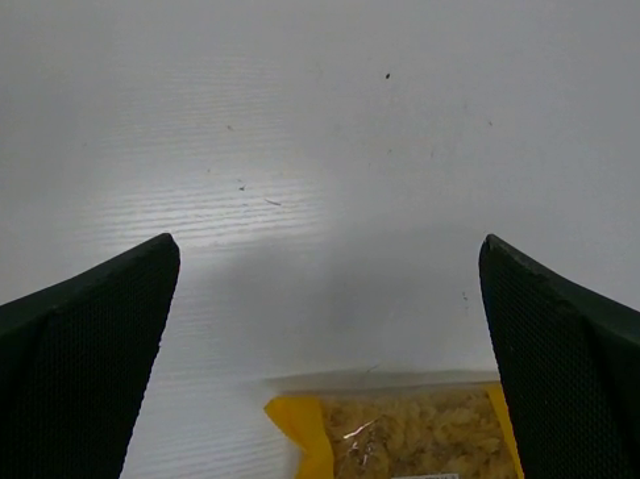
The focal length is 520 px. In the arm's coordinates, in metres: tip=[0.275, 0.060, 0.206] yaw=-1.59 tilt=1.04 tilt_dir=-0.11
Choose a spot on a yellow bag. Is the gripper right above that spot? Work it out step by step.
Yellow bag: at (427, 441)
Going straight down, the gripper lands at: (292, 252)
Gap right in the picture: about 0.079 m
Gap up in the picture: about -0.111 m
Picture right, in the arm's axes = (cos(yaw), sin(yaw)) = (cos(-1.59), sin(-1.59)) = (-0.019, -1.000)
Picture up, in the arm's axes = (-sin(yaw), cos(yaw)) = (1.000, -0.019)
Move = gap right * picture right + gap up * picture up = 0.079 * (-0.019, -1.000) + (-0.111) * (1.000, -0.019) = (-0.113, -0.077) m
Target = tip + move = (0.275, 0.060) + (-0.113, -0.077) = (0.162, -0.017) m
Distance to move = sqrt((-0.113)^2 + (-0.077)^2) = 0.137 m
Lined up (within 0.02 m)? 0.137 >= 0.02, so no
